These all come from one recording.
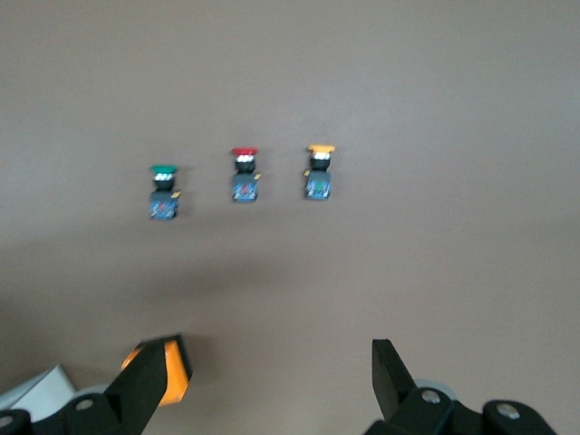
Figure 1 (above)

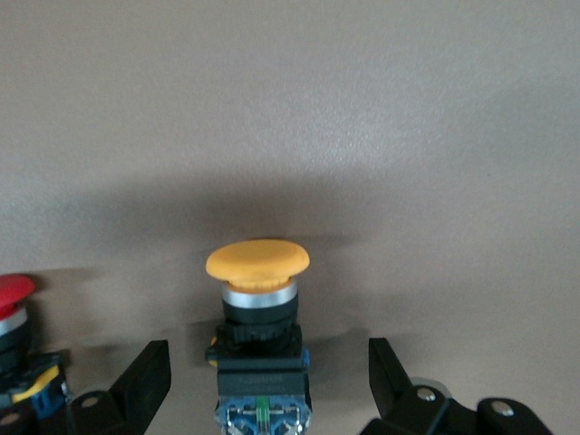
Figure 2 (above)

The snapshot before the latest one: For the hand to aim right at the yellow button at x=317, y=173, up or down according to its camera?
up

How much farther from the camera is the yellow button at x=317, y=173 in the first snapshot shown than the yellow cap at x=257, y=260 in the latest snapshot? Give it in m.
0.380 meters

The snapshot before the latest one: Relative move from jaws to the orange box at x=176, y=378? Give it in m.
left 0.160 meters, down 0.221 meters, forward 0.339 meters

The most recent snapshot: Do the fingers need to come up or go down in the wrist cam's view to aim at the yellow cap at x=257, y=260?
up

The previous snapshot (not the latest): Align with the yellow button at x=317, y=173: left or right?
right

